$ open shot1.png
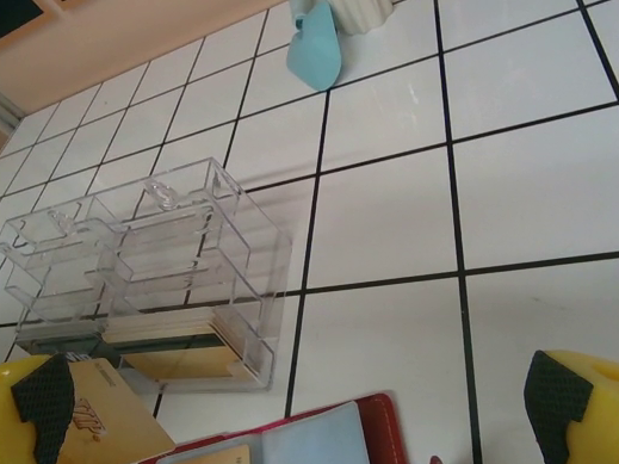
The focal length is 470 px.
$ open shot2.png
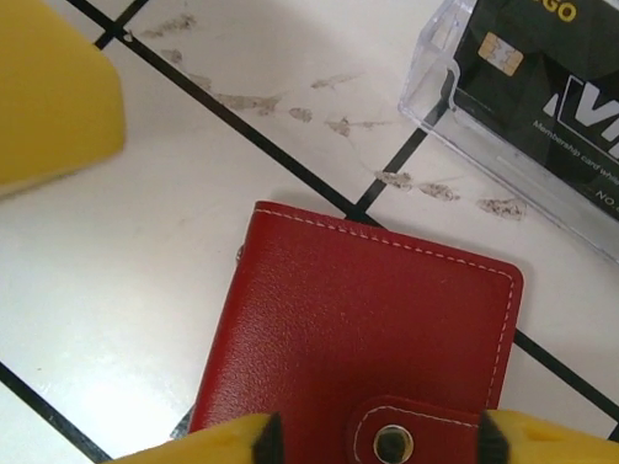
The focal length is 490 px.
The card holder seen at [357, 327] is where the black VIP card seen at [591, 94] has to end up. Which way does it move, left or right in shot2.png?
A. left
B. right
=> A. left
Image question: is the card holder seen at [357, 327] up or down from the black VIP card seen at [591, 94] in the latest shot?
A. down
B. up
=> A. down
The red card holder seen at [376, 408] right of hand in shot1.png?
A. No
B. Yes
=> B. Yes
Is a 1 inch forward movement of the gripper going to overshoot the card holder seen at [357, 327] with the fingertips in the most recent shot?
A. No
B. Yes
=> A. No
